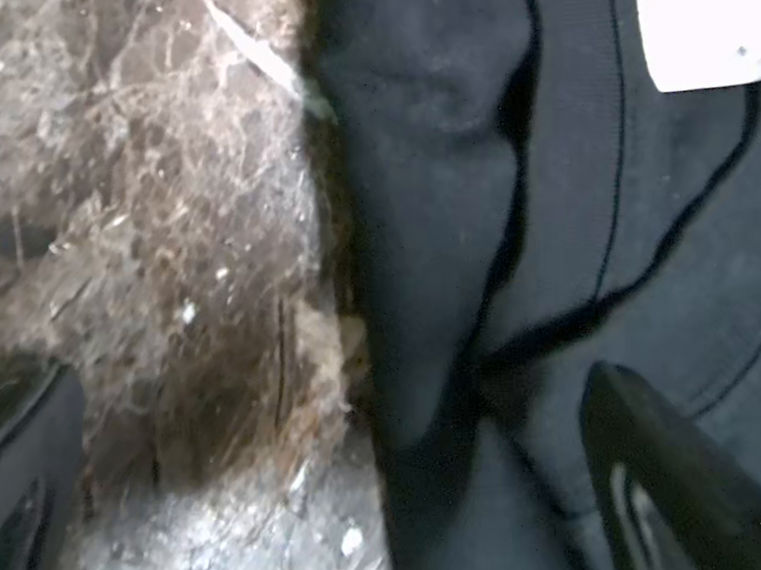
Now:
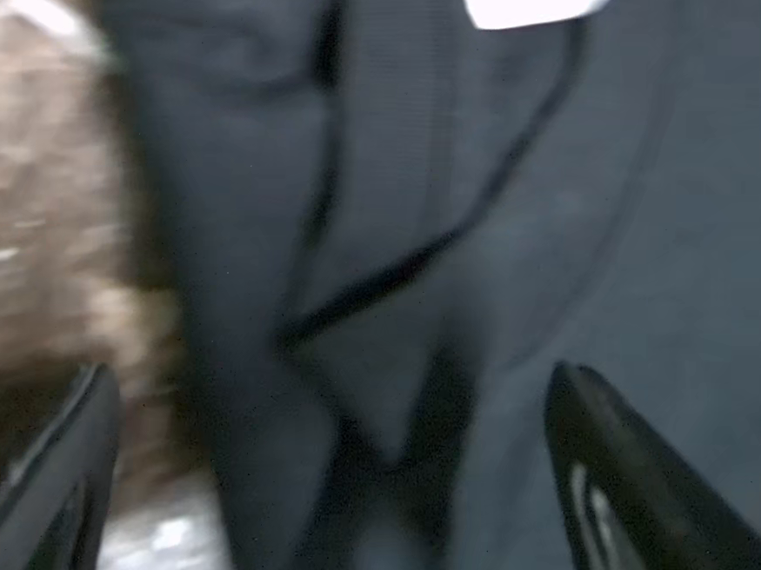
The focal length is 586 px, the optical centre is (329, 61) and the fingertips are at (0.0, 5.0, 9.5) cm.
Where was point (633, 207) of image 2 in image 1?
out of view
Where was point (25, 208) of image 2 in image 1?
[246, 234]
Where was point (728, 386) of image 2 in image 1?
out of view
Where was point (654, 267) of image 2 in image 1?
out of view
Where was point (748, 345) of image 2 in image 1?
out of view
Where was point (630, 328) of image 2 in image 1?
out of view
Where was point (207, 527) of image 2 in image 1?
[377, 542]
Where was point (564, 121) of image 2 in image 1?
[737, 185]
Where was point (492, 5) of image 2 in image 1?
[667, 68]
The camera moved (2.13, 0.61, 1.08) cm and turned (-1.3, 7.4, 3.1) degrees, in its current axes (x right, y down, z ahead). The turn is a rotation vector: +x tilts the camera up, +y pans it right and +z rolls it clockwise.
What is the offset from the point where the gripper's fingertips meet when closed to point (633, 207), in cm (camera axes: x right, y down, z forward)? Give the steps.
Match in image 1: out of view, so can't triangulate
Estimated depth: about 12.6 cm
Right of the camera: about 6.5 cm
Down from the camera: about 2.9 cm
From the fingertips = (right, down, depth) - fingertips = (6.5, 2.9, 12.6) - (0.0, 5.0, 9.5) = (6.5, -2.1, 3.1) cm
Between the fingers? no
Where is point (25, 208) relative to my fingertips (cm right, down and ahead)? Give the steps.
Match in image 1: (246, 234)
Lens distortion: small
With the camera's turn undone = (246, 234) rotated by (1.3, -7.4, -3.1) degrees = (177, 230)
Shift in x = 177 - 25 = 152 px
Pixels from centre = 177 - 329 = -152 px
Depth = (focal length * move right - pixels from centre * move ahead) / shift = (586 * 2.13 - (-152) * 1.08) / 152 = (1248.18 - (-164.16)) / 152 = 1412.34 / 152 = 9.3 cm
Right of the camera = (x - centre x) * depth / focal length = (25 - 329) * 9.3 / 586 = -4.8 cm
Down from the camera = (y - centre y) * depth / focal length = (208 - 61) * 9.3 / 586 = 2.3 cm
From the fingertips = (right, down, depth) - fingertips = (-4.8, 2.3, 9.3) - (0.0, 5.0, 9.5) = (-4.8, -2.7, -0.2) cm
Between the fingers? no
